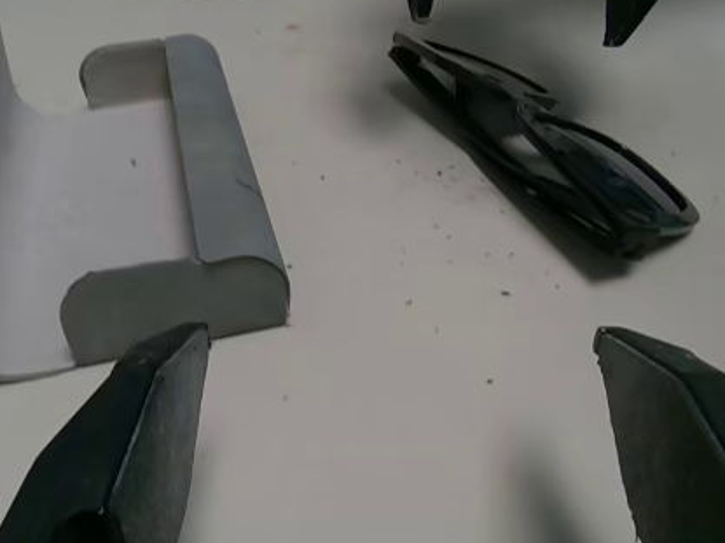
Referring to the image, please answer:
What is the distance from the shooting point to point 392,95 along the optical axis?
0.28 m

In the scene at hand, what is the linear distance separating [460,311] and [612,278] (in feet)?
0.14

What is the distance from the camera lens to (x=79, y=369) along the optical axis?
17.0 cm

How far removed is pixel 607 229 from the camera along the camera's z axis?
0.623 feet

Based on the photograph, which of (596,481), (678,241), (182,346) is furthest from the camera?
(678,241)

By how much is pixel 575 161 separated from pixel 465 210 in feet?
0.12

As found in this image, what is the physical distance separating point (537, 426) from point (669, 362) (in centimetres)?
5.8

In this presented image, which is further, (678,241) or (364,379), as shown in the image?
(678,241)

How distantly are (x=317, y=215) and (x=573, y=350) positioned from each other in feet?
0.29

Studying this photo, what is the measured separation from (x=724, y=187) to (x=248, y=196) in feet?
0.49

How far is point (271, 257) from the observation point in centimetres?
17.1

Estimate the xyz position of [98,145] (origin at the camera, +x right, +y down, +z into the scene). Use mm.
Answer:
(-100, -48, 254)

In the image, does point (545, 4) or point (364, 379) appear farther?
point (545, 4)

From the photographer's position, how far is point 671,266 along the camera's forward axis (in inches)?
7.60

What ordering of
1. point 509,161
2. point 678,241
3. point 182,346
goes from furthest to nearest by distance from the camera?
point 509,161
point 678,241
point 182,346

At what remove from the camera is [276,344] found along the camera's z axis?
174 mm

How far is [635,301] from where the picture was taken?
182mm

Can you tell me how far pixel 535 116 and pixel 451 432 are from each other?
0.12 m

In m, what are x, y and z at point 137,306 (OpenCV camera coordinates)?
(-0.056, 0.009, 0.166)

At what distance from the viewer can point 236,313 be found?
0.17m

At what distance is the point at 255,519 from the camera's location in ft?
0.45

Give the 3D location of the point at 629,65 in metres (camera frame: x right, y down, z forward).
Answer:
(0.113, -0.088, 0.294)

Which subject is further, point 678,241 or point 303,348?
point 678,241
